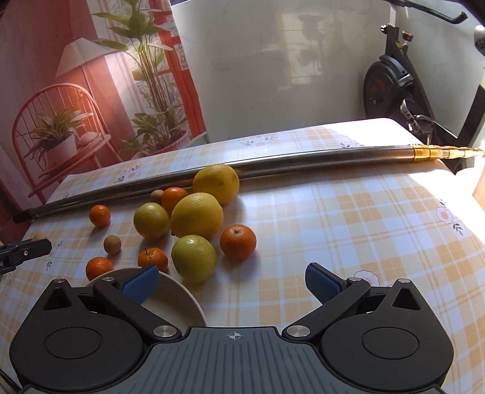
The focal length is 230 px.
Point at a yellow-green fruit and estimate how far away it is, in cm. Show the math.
Location: (194, 257)
Endpoints: (178, 240), (209, 276)
Size in pixels = √((209 − 178)² + (276 − 240)²) = 48 px
Actual size ≈ 4.7 cm
Depth = focal length × actual size / size in pixels = 230 × 4.7 / 48 = 22.5 cm
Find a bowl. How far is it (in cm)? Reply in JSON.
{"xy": [172, 302], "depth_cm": 20.7}
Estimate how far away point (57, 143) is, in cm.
69.9
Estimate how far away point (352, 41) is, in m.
0.914
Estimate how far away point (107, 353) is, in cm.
4.3
